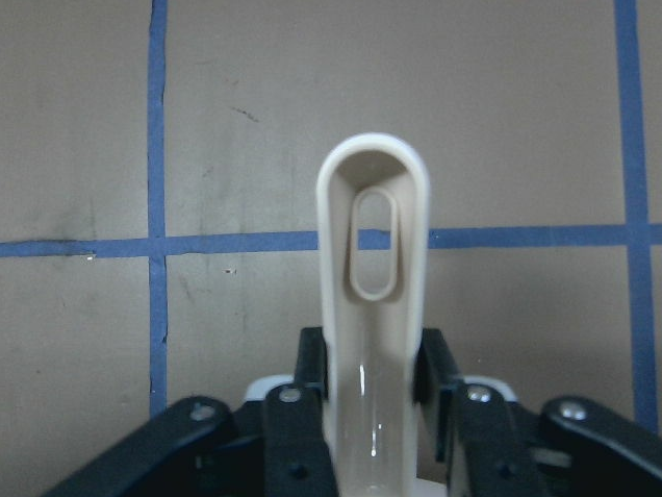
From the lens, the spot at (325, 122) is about 25.0 centimetres away.
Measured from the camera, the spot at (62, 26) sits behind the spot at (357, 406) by 12.5 centimetres.
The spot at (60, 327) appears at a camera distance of 26.8 centimetres.
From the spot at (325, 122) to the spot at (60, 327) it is 18.4 centimetres.
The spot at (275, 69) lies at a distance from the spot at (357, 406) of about 18.2 centimetres.
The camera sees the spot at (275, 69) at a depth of 25.8 centimetres.
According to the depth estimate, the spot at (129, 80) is 27.4 centimetres from the camera.
